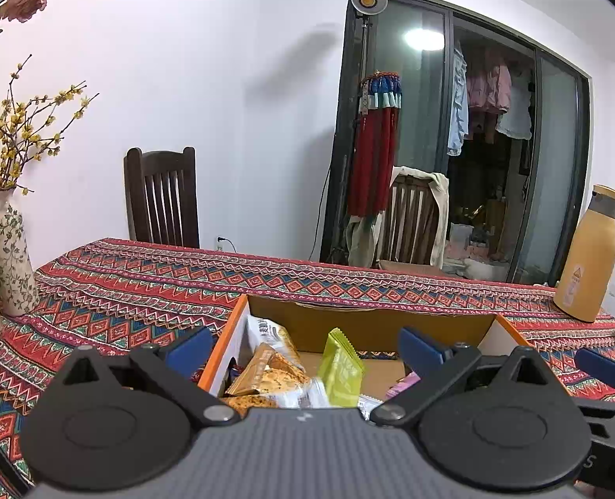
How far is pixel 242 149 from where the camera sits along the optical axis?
5.678ft

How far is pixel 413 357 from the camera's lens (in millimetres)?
114

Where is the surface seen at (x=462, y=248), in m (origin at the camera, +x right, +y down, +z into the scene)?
(1.940, -0.021, 3.321)

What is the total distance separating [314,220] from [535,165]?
72.91 inches

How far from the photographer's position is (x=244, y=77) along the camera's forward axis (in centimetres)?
153.6

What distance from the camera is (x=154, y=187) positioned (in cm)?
81.9

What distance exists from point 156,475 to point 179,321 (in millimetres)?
365

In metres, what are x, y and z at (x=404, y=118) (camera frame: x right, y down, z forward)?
(0.671, -0.907, 1.803)

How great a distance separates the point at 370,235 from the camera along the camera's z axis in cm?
151.7

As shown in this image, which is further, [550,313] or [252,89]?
[252,89]

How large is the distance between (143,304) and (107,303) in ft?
0.206

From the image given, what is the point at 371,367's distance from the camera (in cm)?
31.8

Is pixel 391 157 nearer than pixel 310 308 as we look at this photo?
No

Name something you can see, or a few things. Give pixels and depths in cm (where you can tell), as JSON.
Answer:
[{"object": "tan cracker packet", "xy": [267, 370], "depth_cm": 20.1}, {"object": "green packet", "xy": [341, 368], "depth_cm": 21.7}, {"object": "white packet", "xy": [267, 333], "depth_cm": 27.9}, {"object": "floral vase", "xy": [11, 257]}, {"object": "open cardboard box", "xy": [372, 321], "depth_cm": 32.3}]

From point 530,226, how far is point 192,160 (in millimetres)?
2456

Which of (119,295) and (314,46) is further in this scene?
(314,46)

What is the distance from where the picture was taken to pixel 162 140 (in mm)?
865

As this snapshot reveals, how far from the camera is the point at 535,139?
67.56 inches
